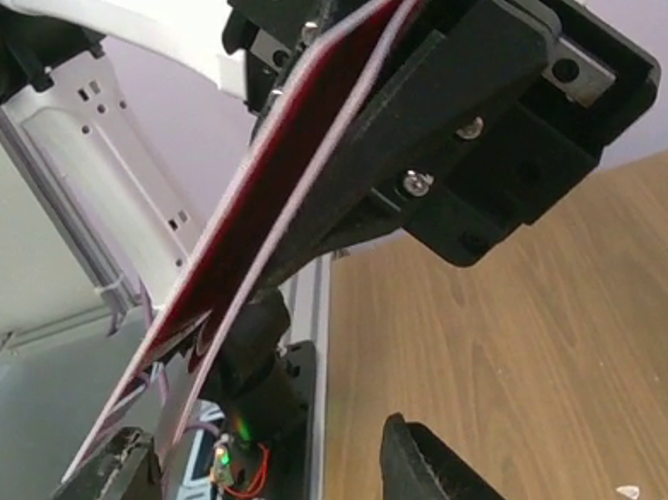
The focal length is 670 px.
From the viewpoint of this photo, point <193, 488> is 54.9 centimeters away.
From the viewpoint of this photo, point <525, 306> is 58.8 centimeters away.
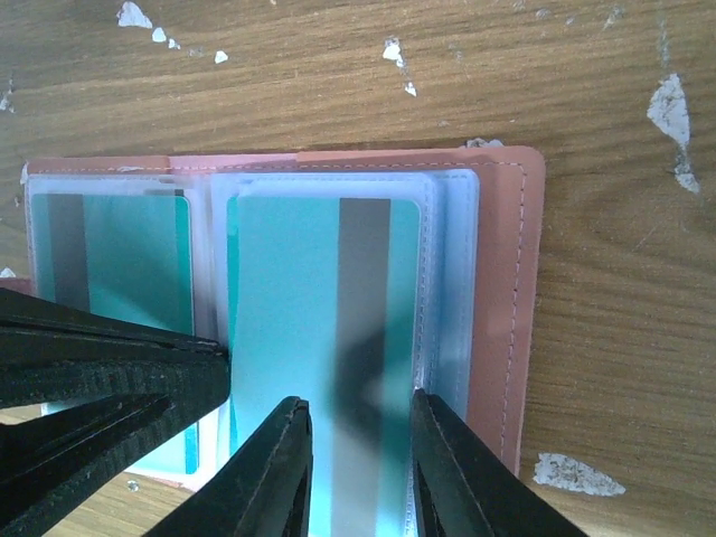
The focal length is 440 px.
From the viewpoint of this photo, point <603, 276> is 9.1 centimeters away.
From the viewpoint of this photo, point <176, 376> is 10.9 centimeters away.
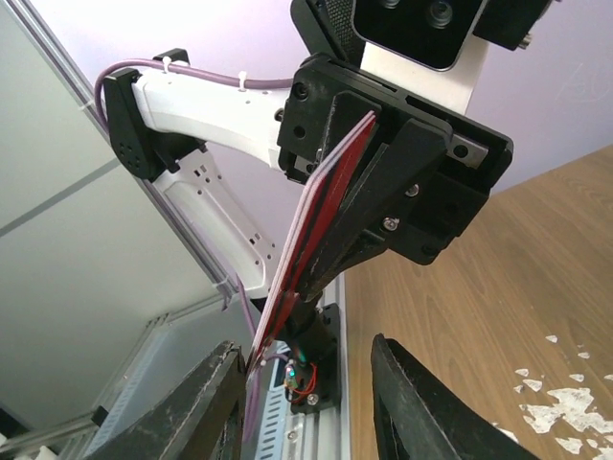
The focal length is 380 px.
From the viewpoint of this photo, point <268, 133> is 30.3 centimeters away.
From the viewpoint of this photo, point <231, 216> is 45.5 centimeters away.
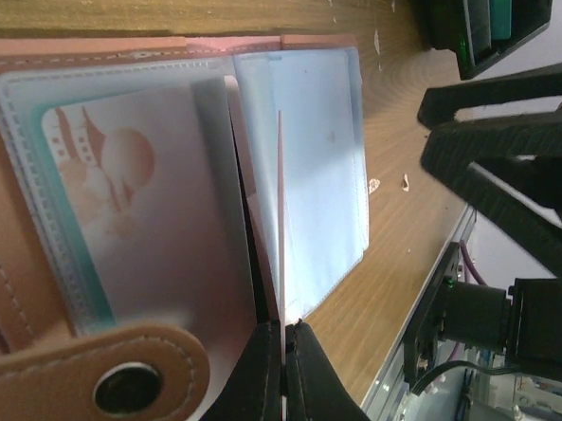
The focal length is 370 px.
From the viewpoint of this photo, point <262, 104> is 11.5 centimeters away.
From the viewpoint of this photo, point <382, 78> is 21.7 centimeters away.
